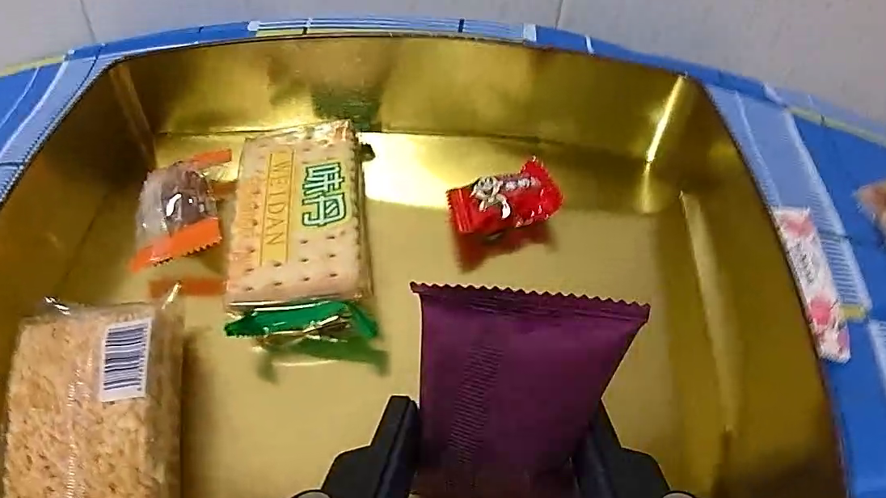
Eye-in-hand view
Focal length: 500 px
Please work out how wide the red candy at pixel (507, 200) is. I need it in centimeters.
Best guess: 2.1 centimeters.
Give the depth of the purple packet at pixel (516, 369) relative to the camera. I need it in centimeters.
It's 9.6 centimeters away.
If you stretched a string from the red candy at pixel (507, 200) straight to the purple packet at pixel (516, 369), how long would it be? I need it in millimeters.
Estimated: 94 millimeters.
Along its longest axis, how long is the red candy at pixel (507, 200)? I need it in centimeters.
4.1 centimeters end to end.
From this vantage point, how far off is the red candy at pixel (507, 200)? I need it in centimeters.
17.8 centimeters or so.
